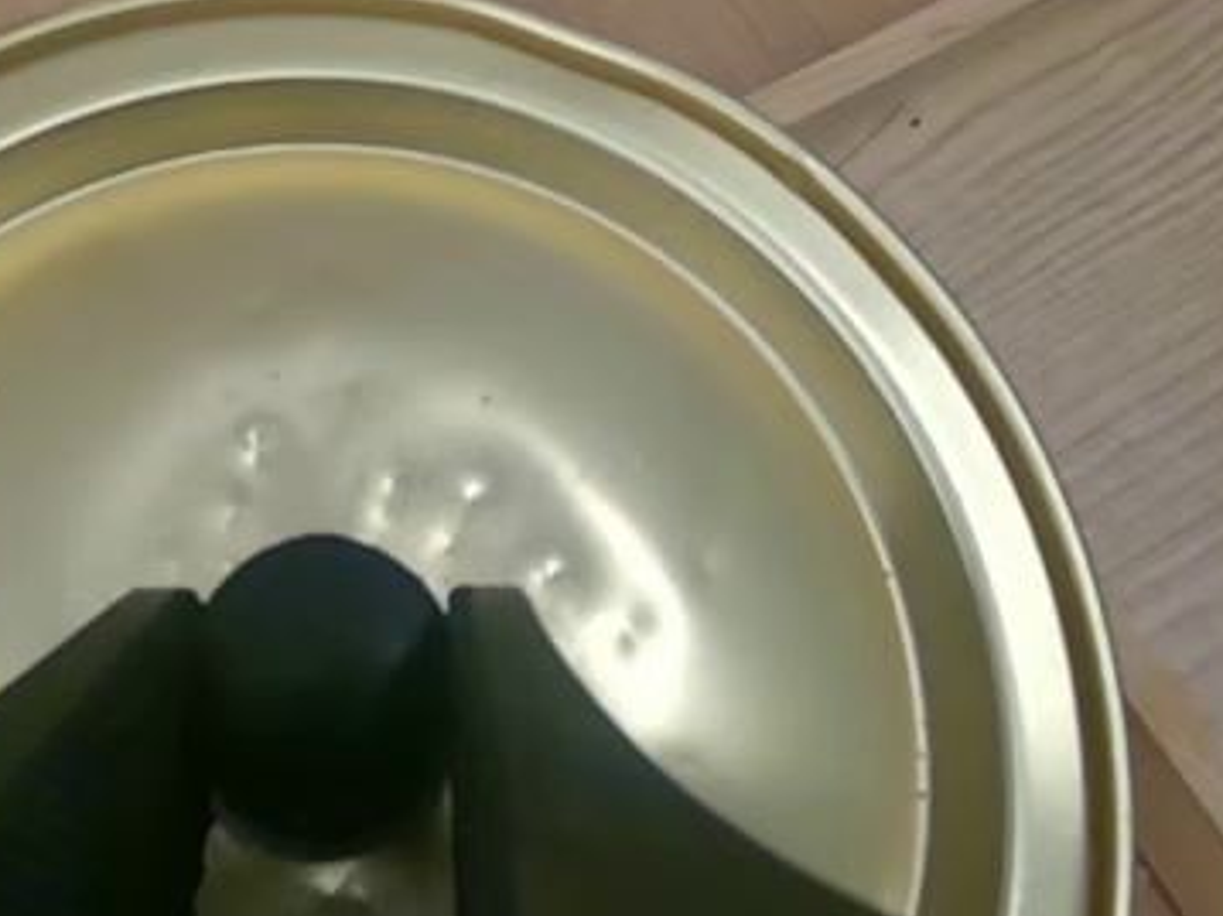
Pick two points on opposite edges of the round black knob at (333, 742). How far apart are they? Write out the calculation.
Actual size ~ 2.8 cm
Opposite edges: (314, 534), (344, 857)
Size in the image = sqrt((344 - 314)**2 + (857 - 534)**2) = 324 px
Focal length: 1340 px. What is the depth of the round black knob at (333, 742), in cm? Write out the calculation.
Distance = focal length * actual size / size in the image = 1340 * 2.8 / 324 = 11.6 cm
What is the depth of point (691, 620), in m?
0.142
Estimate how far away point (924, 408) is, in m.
0.153
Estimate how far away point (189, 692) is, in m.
0.114
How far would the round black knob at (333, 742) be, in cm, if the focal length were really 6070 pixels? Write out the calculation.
Distance = focal length * actual size / size in the image = 6070 * 2.8 / 324 = 52.5 cm
